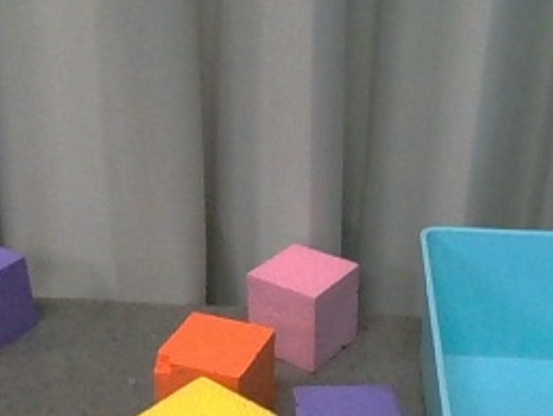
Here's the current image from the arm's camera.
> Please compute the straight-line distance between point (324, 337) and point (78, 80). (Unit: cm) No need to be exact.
26 centimetres
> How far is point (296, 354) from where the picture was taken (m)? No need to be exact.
0.62 metres
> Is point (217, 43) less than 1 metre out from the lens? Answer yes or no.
Yes
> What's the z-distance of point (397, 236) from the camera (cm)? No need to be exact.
71 centimetres
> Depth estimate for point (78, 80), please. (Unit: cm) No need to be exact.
64 centimetres
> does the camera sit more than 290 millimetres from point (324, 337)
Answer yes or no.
Yes
